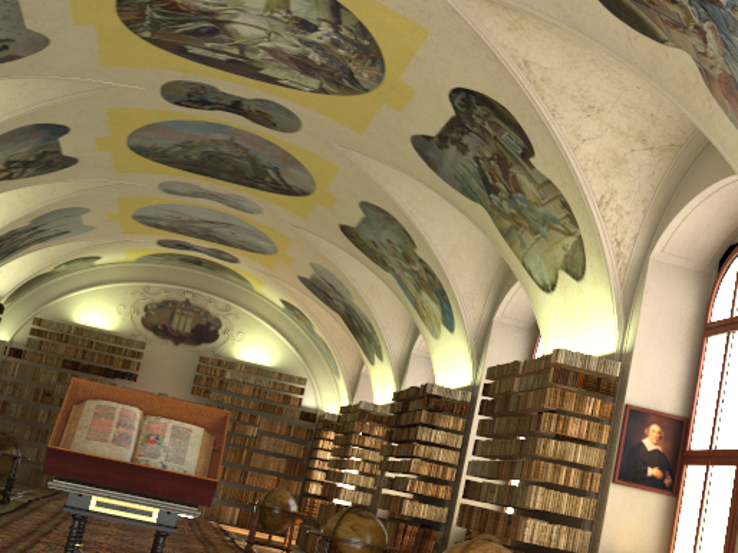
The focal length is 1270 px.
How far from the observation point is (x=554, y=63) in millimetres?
14834

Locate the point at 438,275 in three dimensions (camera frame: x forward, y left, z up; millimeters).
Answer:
(24167, -1327, 28)

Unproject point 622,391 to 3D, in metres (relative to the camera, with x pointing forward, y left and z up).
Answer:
(16.08, -3.23, -1.47)

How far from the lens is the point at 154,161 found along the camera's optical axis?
26842mm

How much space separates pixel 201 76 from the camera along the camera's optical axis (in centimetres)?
2055

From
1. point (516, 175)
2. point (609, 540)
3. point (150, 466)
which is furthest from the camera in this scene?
point (516, 175)

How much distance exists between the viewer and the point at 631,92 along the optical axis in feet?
48.6

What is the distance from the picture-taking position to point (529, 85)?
15228 mm

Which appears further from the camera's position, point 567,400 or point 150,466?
point 567,400

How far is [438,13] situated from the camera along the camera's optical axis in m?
15.0

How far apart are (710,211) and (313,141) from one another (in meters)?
8.82

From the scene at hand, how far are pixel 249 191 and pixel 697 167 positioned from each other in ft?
47.2

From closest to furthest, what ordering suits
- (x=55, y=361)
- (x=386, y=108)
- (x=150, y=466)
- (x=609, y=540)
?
(x=150, y=466) < (x=609, y=540) < (x=386, y=108) < (x=55, y=361)

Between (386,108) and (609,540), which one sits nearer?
(609,540)

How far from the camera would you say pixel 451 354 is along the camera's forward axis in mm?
25602

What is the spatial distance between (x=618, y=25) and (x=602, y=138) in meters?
3.14

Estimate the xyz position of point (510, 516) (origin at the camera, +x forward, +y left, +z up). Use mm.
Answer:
(16349, -1818, -3072)

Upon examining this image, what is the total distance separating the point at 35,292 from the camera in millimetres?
40155

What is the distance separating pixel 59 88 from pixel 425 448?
901 centimetres

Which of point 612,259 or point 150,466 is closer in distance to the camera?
point 150,466

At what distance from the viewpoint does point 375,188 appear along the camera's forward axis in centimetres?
2310

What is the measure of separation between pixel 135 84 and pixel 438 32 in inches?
293

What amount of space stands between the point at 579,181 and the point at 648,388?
2769 millimetres
